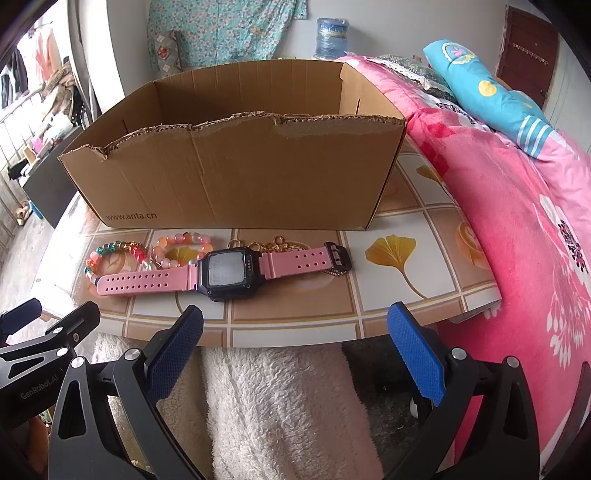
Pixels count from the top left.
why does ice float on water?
Ice is less dense than liquid water because water expands when it freezes.
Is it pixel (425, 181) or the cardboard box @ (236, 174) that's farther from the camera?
pixel (425, 181)
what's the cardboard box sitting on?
It's sitting on a table with a tile and leaf pattern.
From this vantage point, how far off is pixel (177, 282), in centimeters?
around 16.7 centimeters
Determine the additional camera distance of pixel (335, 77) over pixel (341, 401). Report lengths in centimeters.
around 11.7 centimeters
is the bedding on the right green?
No, the bedding on the right is mostly pink.
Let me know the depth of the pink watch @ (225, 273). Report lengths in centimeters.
around 16.8 centimeters
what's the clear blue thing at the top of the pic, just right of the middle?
It's a large plastic water jug.
